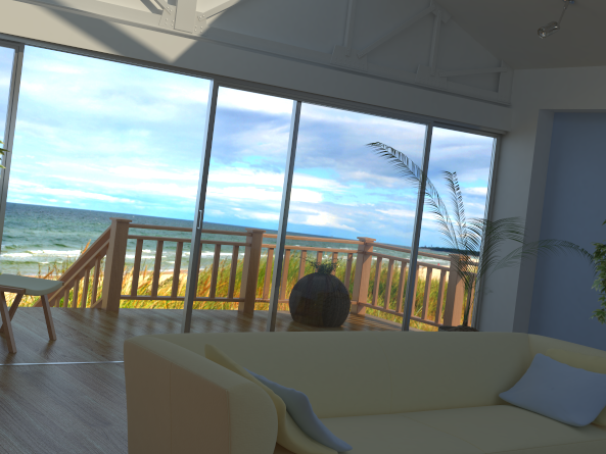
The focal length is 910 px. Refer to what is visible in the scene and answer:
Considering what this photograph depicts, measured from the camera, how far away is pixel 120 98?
12592 millimetres

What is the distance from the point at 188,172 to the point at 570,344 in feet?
29.1

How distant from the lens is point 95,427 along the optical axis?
460 centimetres

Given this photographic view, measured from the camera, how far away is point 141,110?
12696 mm

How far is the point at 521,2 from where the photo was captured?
22.0 ft

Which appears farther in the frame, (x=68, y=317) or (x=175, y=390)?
(x=68, y=317)

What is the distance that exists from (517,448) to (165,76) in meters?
9.87

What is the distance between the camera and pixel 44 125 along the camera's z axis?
1226 cm

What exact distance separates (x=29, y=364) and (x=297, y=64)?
2.75 metres

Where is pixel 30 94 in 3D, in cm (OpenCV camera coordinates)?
(-358, -175, 1214)

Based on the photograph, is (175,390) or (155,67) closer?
(175,390)

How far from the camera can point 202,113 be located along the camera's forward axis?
12.9 m

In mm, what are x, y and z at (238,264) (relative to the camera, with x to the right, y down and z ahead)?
(-459, 270, 6572)

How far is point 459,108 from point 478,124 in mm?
271

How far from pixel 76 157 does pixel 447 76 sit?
21.6 feet

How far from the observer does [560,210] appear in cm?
761

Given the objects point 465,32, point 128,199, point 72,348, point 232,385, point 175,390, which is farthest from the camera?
point 128,199

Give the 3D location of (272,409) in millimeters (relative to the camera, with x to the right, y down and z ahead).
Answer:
(-102, 616, 3096)

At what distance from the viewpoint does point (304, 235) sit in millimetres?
6859

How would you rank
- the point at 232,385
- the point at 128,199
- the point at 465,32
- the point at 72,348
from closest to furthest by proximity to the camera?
the point at 232,385 < the point at 72,348 < the point at 465,32 < the point at 128,199

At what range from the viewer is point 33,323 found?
7.18 meters

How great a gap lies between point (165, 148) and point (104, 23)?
7092 millimetres
